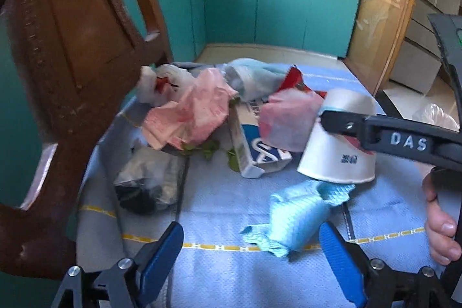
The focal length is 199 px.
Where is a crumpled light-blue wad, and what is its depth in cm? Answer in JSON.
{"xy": [295, 222], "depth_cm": 14.2}
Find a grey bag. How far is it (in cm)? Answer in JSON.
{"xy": [146, 180], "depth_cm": 15.5}
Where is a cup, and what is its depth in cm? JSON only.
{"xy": [336, 154], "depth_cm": 16.2}
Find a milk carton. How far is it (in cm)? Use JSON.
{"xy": [249, 148], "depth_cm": 19.9}
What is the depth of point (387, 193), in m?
0.189
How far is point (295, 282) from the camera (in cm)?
14.2
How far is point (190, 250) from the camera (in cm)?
15.6
